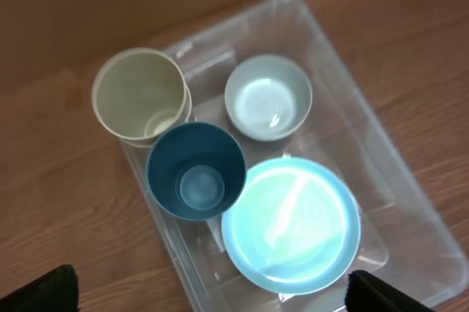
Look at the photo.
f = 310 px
**Distance of the blue cup from the gripper fingertips in cm?**
33.3 cm

